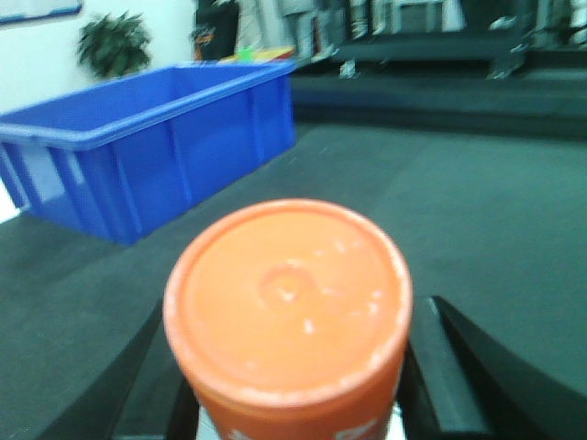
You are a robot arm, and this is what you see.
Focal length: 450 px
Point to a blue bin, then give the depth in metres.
(x=157, y=137), 0.675 m

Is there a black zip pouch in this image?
no

